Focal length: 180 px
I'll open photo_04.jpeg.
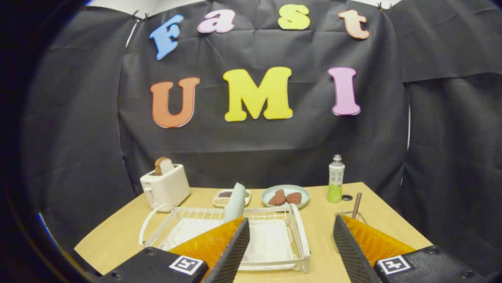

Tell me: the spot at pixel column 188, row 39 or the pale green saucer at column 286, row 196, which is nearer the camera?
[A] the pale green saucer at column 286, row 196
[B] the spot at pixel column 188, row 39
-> [A]
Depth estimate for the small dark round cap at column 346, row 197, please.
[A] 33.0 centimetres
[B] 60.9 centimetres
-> [B]
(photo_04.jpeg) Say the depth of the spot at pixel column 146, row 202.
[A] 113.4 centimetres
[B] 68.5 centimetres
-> [B]
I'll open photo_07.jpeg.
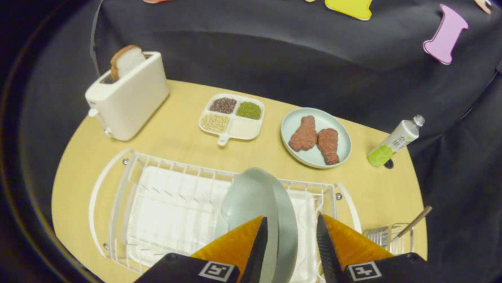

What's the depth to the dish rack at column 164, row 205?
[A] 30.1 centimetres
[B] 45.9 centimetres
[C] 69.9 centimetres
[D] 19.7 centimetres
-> [A]
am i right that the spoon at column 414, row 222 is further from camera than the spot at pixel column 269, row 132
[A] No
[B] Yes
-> [A]
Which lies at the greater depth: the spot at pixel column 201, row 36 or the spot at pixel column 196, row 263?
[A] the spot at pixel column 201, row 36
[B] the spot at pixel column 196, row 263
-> [A]
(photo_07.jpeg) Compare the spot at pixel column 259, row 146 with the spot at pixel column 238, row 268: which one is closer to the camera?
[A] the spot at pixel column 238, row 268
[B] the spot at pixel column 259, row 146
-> [A]
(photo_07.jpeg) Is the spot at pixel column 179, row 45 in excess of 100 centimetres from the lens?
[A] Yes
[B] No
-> [B]
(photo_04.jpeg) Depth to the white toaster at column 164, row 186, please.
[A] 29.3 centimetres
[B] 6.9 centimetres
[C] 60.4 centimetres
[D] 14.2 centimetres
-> [C]
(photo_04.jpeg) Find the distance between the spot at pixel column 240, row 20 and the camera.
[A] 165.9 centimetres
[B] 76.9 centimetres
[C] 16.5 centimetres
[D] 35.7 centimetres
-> [B]
